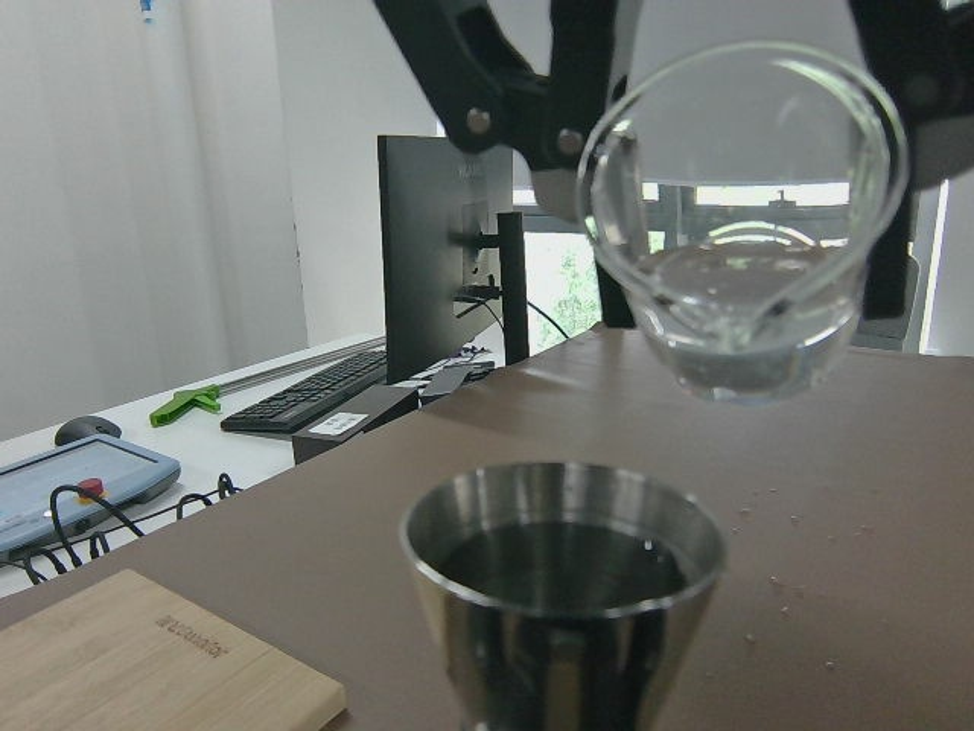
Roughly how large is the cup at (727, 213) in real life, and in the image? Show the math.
True size: about 5.7 cm
Endpoints: (673, 371), (787, 45)
Size in pixels = sqrt((787 - 673)^2 + (371 - 45)^2) = 345 px
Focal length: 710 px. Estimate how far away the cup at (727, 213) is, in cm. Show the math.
Depth = focal length * true size / size in pixels = 710 * 5.7 / 345 = 11.7 cm
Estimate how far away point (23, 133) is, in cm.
224.0
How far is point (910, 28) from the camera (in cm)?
11.0
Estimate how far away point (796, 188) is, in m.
0.112
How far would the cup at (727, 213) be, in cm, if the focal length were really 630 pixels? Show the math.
Depth = focal length * true size / size in pixels = 630 * 5.7 / 345 = 10.4 cm
